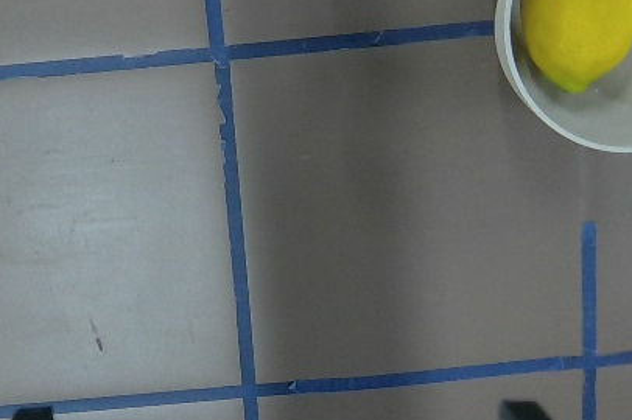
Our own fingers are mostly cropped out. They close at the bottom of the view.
### Teleop question: on the wrist feed, do I drive up or down to aim at the bowl near (586, 134)?
up

### By how much, and which way, is the bowl near (586, 134) off to the side of the gripper in centimeters?
20 right

### How far forward must the end effector still travel before its fingertips come level with the bowl near (586, 134) in centimeters? Number only.
27

